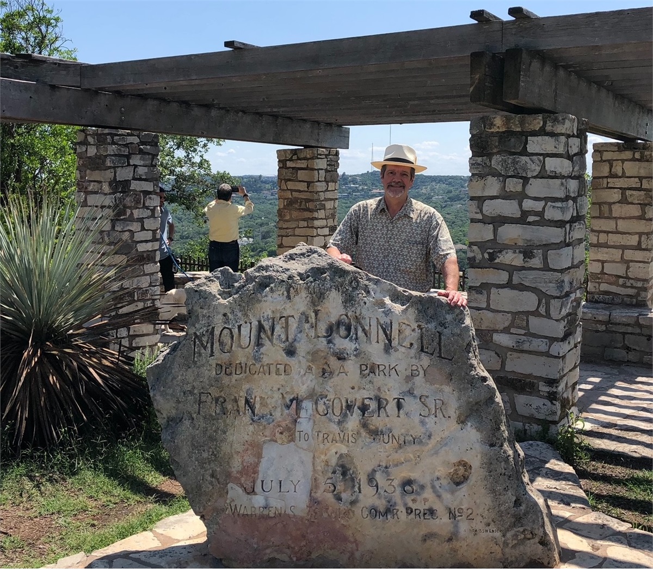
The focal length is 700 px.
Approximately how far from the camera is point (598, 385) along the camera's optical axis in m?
7.29

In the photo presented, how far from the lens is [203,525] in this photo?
395cm

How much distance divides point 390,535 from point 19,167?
13987 millimetres

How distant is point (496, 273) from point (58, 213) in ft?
11.5

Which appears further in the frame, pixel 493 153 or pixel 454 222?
pixel 454 222

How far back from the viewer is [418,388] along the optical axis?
3.08 m

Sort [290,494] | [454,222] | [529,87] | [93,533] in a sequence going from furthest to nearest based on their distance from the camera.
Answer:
[454,222], [529,87], [93,533], [290,494]

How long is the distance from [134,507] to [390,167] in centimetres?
269

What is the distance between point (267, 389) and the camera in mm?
3158

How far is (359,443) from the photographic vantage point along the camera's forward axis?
10.2 ft

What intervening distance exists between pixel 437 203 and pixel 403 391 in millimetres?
24519

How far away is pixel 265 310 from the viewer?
10.4 ft

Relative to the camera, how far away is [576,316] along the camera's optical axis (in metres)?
5.80

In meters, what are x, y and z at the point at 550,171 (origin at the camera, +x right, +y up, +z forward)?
(1.71, 0.87, 5.32)

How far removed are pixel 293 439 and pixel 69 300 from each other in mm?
2976

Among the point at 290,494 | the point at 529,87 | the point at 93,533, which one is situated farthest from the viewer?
the point at 529,87

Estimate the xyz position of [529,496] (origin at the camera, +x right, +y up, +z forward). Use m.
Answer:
(0.89, -0.93, 3.07)

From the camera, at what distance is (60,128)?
15.3 metres

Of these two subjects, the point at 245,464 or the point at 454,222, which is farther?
the point at 454,222

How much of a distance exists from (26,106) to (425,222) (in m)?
4.38

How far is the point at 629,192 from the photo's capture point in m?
8.40

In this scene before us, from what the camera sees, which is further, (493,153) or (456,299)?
(493,153)

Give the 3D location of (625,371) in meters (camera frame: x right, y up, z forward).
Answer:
(3.38, -0.98, 7.90)
